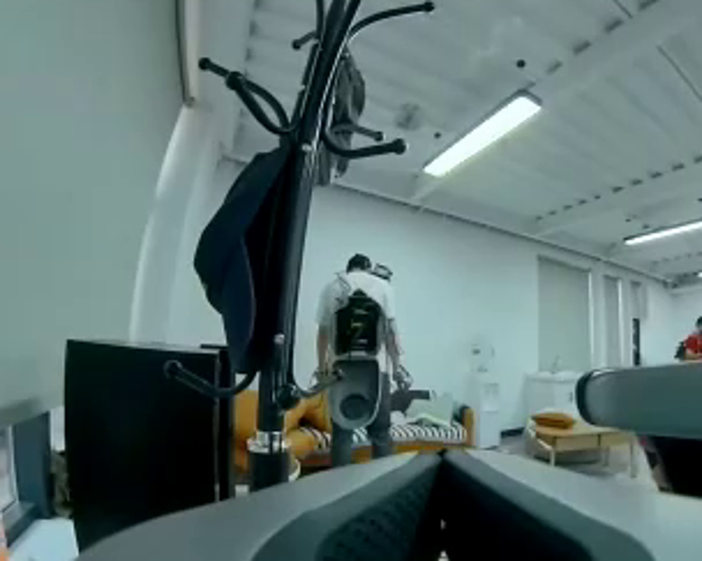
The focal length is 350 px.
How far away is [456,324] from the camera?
341.3cm

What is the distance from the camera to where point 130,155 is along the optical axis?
1.51 metres

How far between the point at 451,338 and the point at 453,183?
158.2 centimetres

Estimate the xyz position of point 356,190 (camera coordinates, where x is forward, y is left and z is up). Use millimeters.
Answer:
(3428, -41, 891)

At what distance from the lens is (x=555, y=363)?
11.476 feet

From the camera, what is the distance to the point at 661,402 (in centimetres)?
9.1

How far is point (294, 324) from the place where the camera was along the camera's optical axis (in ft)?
1.43

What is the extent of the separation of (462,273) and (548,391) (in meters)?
1.65

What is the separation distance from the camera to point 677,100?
1557mm

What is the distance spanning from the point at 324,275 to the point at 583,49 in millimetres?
2629

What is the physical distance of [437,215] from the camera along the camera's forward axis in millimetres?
3618

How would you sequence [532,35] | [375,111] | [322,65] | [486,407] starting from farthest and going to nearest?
1. [486,407]
2. [375,111]
3. [532,35]
4. [322,65]

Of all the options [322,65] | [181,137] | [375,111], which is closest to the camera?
[322,65]

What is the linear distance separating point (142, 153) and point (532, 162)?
2.89 meters

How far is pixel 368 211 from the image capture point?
3434 millimetres

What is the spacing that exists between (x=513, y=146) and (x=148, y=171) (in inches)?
102.25

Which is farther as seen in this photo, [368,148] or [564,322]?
[564,322]

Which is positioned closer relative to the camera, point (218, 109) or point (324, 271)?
point (218, 109)

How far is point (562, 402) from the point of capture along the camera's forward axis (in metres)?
3.20

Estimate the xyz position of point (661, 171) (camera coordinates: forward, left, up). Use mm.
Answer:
(2332, -2816, 1072)

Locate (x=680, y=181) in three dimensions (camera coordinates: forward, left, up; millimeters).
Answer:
(2277, -3024, 999)

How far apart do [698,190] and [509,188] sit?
80.64 inches

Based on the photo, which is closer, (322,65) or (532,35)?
(322,65)
